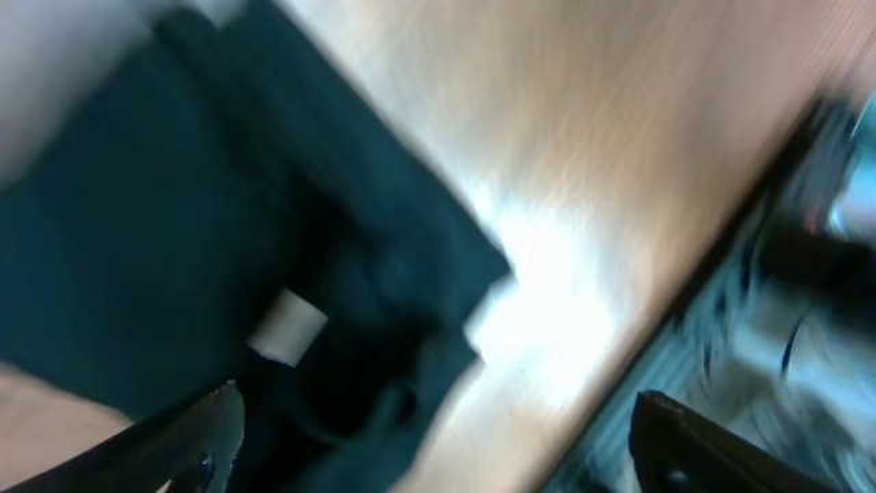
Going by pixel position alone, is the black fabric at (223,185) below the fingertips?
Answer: No.
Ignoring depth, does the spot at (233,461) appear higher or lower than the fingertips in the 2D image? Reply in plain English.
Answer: In the 2D image, the spot at (233,461) appears lower than the fingertips.
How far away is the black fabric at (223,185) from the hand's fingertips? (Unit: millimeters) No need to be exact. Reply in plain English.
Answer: The gap is 187 mm.
